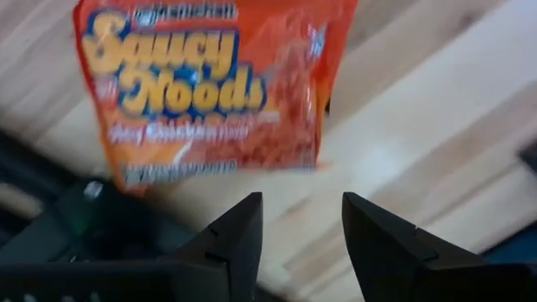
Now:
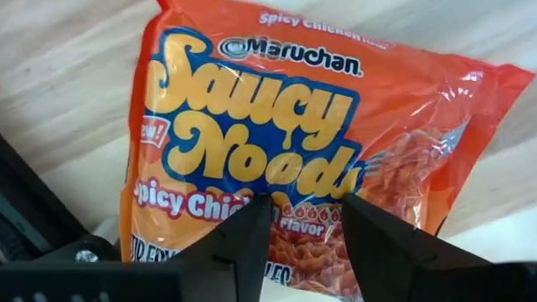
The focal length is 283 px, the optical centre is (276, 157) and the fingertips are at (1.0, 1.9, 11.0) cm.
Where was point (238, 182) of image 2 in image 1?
[176, 111]
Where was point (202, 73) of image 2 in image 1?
[129, 40]
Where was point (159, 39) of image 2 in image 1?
[87, 21]
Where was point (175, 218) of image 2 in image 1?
[140, 147]
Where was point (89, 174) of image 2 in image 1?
[70, 132]
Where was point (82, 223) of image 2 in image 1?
[79, 171]
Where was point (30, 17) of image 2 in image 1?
out of view
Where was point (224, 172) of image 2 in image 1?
[164, 107]
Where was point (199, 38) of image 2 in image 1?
[119, 15]
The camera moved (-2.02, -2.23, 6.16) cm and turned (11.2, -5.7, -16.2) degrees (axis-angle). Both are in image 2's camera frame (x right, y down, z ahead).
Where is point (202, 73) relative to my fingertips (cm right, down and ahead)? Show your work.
In image 1: (129, 40)
Lens distortion: small
With the camera's turn undone = (129, 40) rotated by (-11.2, 5.7, 16.2) degrees = (198, 75)
Disparity in x = 198 - 202 = -4 px, too small to triangulate
Depth by eye: about 9.4 cm
Right of the camera = (x - centre x) * depth / focal length = (202 - 276) * 9.4 / 283 = -2.5 cm
Down from the camera = (y - centre y) * depth / focal length = (73 - 157) * 9.4 / 283 = -2.8 cm
Offset = (right, down, depth) - fingertips = (-2.5, -2.8, 9.4) - (1.0, 1.9, 11.0) = (-3.5, -4.7, -1.6) cm
Between the fingers? no
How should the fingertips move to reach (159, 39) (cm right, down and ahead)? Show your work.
In image 1: (87, 21)
Lens distortion: small, but the point shifts too little to triangulate reliably
Depth by eye: about 9.2 cm
Right of the camera = (x - centre x) * depth / focal length = (159 - 276) * 9.2 / 283 = -3.8 cm
Down from the camera = (y - centre y) * depth / focal length = (39 - 157) * 9.2 / 283 = -3.8 cm
Offset = (right, down, depth) - fingertips = (-3.8, -3.8, 9.2) - (1.0, 1.9, 11.0) = (-4.8, -5.7, -1.8) cm
Between the fingers? no
